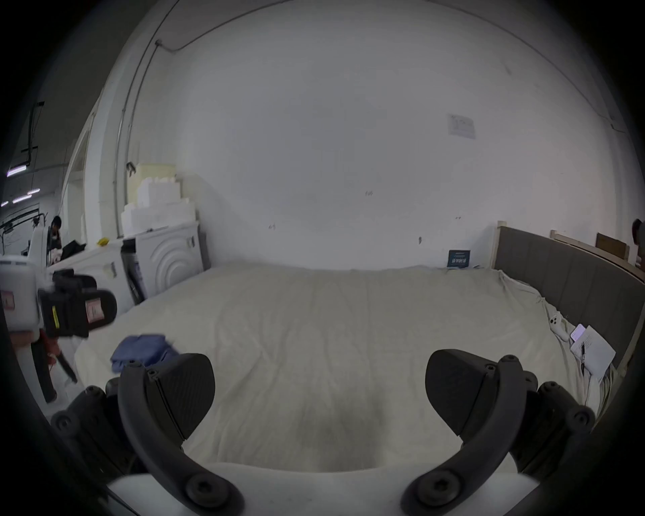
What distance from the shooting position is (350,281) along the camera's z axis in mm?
981

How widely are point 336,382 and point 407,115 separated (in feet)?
4.635

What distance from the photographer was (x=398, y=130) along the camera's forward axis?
0.961 metres

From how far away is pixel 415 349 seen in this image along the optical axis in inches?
18.34

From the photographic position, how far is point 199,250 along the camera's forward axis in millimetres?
1276

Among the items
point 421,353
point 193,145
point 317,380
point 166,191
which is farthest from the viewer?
point 193,145

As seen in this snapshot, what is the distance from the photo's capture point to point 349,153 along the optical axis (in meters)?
1.059

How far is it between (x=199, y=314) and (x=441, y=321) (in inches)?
36.18

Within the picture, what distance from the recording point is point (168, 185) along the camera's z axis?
96.8cm

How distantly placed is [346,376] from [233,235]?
4.199 ft

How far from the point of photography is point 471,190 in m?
0.971

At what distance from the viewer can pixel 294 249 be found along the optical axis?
1284 mm

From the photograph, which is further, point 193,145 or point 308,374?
point 193,145

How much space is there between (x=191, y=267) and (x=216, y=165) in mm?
798

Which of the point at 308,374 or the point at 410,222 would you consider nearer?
the point at 308,374

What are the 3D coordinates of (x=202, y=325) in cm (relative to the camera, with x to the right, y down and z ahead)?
(-44.0, 24.5, 57.9)

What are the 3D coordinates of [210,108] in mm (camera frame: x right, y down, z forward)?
(-938, -1247, 1079)

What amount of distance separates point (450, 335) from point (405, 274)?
0.553 m

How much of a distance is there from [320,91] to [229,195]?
3.225 ft

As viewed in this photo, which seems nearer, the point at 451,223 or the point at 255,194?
the point at 451,223

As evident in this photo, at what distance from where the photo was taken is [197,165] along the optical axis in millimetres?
1241

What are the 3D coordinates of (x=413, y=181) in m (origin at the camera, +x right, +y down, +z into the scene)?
(0.561, -0.477, 1.040)

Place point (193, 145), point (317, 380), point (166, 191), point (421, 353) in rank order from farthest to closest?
point (193, 145) > point (166, 191) > point (421, 353) > point (317, 380)
